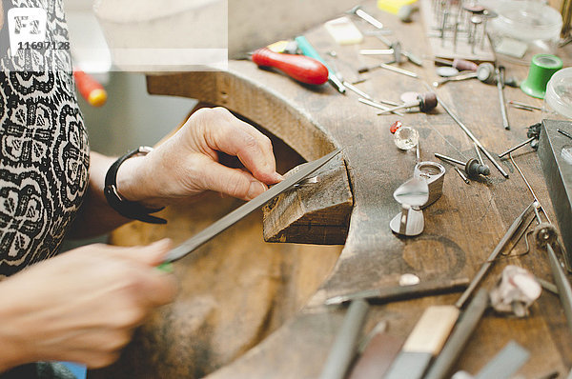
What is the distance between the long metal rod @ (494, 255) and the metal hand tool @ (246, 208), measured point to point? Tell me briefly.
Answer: About 7.3 inches, straight-line.
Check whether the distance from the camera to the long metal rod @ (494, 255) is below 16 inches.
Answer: no
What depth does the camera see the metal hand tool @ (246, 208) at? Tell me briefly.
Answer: Depth: 22.9 inches.
